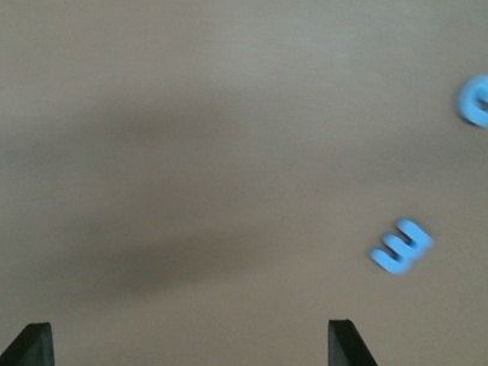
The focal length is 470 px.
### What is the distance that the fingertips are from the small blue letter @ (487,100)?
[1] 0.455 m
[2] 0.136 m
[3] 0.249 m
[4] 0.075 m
[3]

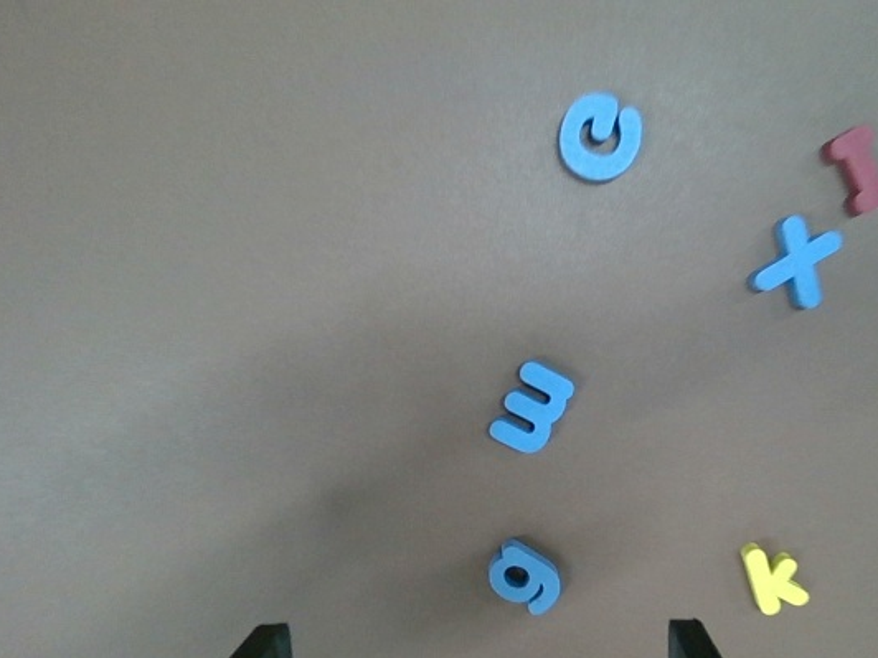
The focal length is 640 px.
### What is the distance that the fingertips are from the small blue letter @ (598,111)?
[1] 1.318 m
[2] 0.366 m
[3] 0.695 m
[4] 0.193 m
[4]

